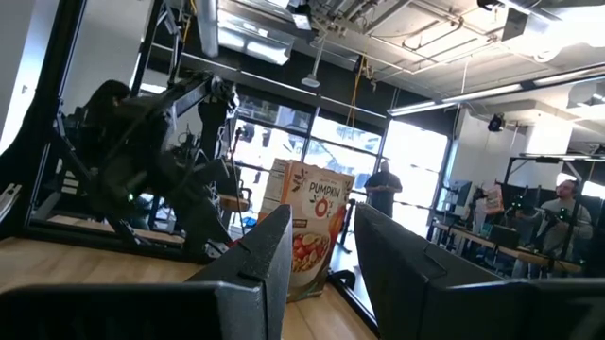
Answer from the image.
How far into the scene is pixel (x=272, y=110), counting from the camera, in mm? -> Around 4844 millimetres
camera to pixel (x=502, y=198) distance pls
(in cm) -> Around 362.6 centimetres
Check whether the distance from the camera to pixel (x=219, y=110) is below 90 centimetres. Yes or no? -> Yes
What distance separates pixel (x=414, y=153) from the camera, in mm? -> Around 5239 millimetres
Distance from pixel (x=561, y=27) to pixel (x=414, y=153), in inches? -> Around 114.1 inches
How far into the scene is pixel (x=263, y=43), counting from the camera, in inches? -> Around 167.2 inches
